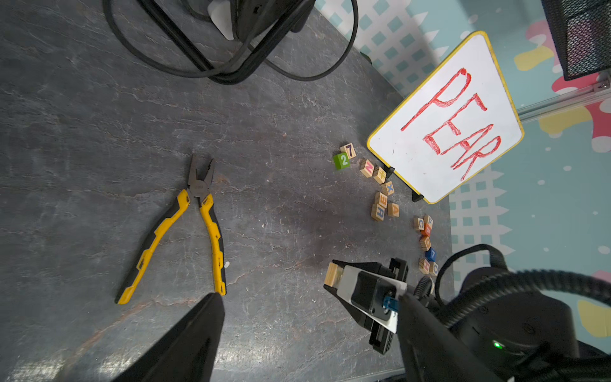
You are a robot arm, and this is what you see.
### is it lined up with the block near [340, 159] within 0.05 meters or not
No

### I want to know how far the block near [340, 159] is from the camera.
0.45 meters

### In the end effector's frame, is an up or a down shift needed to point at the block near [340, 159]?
Down

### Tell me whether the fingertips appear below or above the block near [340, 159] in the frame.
Below

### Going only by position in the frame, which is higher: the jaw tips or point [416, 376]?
The jaw tips

